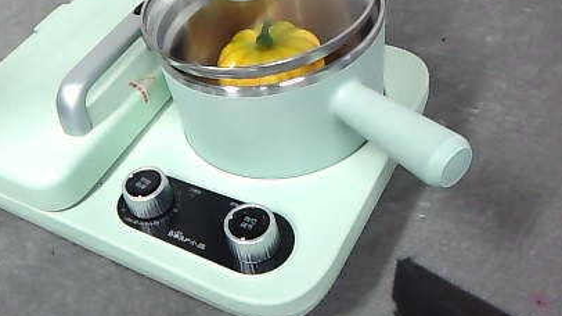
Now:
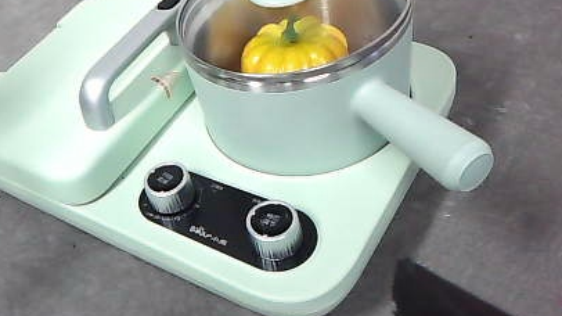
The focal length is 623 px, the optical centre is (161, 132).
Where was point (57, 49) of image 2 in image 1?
[34, 54]
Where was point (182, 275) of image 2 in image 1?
[161, 279]
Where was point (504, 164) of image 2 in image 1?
[477, 164]
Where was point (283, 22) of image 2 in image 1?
[257, 28]
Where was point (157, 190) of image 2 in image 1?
[135, 195]
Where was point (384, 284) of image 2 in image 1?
[360, 285]
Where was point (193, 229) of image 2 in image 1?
[171, 233]
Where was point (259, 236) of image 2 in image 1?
[237, 239]
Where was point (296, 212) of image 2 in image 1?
[273, 215]
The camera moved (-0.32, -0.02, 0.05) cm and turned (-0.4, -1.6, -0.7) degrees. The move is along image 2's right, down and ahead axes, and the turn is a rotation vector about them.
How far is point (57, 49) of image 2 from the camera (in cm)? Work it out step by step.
Same point in image 1: (34, 54)
Lens distortion: small
With the camera's turn undone = (34, 54) rotated by (0.4, 1.6, 0.7) degrees = (53, 49)
Parallax in x = 53 - 57 = -4 px, too small to triangulate
Depth ≈ 57.5 cm
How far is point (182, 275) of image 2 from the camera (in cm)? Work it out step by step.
Same point in image 1: (161, 279)
Lens distortion: small
With the camera's turn undone = (161, 279) rotated by (0.4, 1.6, 0.7) degrees = (177, 275)
Parallax in x = 177 - 182 = -5 px, too small to triangulate
Depth ≈ 42.2 cm
